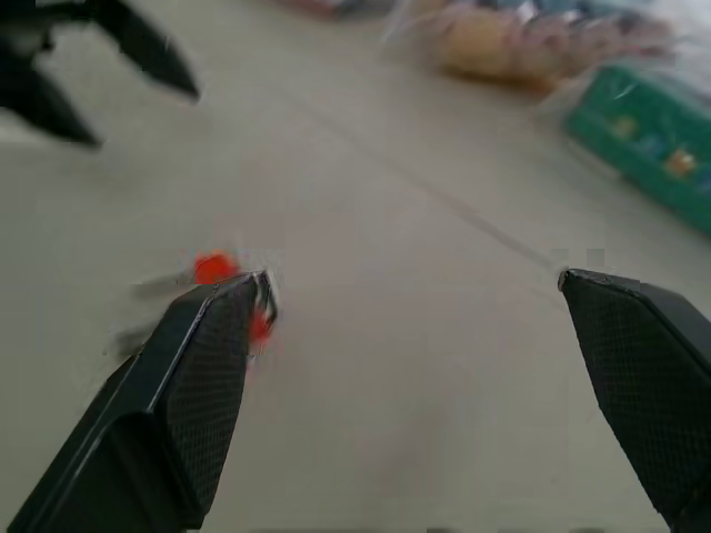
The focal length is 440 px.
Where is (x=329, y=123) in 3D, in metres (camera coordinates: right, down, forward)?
(-0.018, -0.126, 0.386)

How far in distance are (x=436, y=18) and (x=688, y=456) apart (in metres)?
0.494

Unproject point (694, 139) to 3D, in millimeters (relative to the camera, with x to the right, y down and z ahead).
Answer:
(272, -100, 341)

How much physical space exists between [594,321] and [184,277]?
193mm

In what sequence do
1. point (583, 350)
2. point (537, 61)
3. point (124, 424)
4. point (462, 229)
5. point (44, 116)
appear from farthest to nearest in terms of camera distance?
point (537, 61) → point (462, 229) → point (44, 116) → point (583, 350) → point (124, 424)

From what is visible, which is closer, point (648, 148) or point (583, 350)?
point (583, 350)

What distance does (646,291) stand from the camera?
0.076m

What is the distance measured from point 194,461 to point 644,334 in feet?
0.243

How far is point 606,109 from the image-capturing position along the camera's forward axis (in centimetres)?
37.8

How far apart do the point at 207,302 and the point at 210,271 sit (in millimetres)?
136

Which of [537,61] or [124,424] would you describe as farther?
[537,61]

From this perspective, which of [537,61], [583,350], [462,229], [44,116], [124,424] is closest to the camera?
[124,424]

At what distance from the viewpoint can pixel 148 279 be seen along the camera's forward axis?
21.9cm

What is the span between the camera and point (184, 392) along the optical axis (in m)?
0.063

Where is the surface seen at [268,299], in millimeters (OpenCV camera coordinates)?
(-42, 17, 227)

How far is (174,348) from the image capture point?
2.57 inches

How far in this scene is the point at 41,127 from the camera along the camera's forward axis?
21.5 centimetres

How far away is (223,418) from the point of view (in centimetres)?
7.7

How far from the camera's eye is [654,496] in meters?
0.069

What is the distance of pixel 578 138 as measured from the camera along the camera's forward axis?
41.3 centimetres

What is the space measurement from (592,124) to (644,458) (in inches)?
15.44

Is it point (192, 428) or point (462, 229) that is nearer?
point (192, 428)
